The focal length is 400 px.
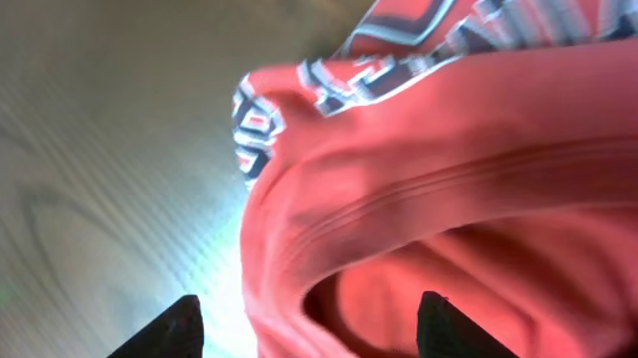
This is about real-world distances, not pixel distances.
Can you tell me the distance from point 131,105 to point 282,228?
158mm

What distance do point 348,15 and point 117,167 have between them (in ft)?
0.579

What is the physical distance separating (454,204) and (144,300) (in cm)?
22.2

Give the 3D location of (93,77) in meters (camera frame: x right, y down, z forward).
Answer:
(-0.150, -0.067, 0.262)

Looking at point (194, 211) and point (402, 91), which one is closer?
point (402, 91)

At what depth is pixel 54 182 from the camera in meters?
0.282

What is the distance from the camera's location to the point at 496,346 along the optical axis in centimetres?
6.8

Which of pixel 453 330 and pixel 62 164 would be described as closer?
pixel 453 330

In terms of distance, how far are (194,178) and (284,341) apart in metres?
0.115

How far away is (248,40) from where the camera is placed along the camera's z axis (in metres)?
0.227

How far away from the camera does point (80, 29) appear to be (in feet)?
0.857

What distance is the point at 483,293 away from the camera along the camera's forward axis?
0.494ft

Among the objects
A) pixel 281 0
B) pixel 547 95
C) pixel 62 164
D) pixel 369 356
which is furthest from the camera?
pixel 62 164

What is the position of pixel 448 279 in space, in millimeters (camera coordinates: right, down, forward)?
(49, 38, 154)

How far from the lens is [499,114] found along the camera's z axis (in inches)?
5.06

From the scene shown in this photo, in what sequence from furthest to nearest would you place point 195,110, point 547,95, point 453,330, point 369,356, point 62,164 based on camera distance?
point 62,164
point 195,110
point 369,356
point 547,95
point 453,330

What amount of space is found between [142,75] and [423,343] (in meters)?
0.232

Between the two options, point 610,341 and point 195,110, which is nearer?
point 610,341

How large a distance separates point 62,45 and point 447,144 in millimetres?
266

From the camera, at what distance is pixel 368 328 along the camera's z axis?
0.565 ft

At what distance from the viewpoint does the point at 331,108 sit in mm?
149

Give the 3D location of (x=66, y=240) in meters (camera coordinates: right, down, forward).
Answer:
(-0.182, 0.044, 0.284)

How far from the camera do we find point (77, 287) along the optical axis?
11.22 inches
